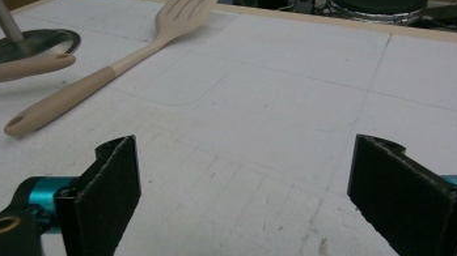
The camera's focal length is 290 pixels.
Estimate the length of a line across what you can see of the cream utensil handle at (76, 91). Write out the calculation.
Actual span ≈ 19.3 cm
Edges: (7, 133), (160, 42)
Span in pixels = √((160 - 7)² + (133 - 42)²) = 178 px
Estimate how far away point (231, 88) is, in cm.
27.8
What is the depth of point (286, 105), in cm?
25.1
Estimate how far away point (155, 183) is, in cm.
20.1
